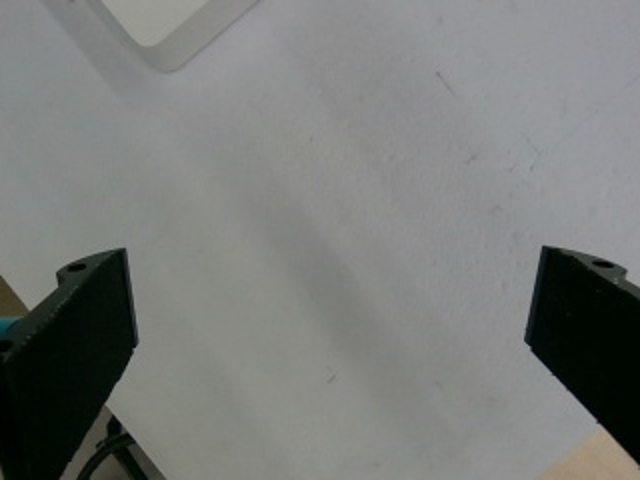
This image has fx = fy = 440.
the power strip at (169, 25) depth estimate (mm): 186
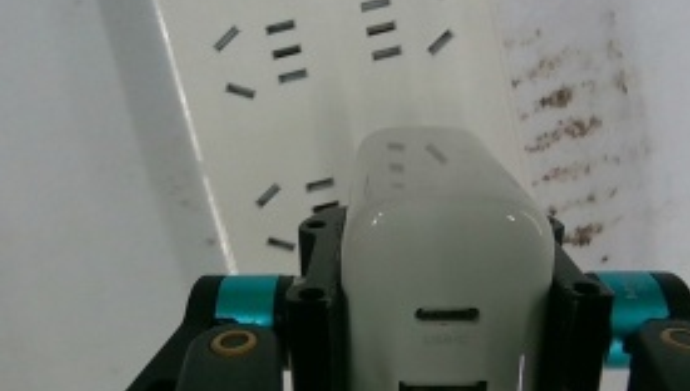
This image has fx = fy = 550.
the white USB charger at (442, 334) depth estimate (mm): 77
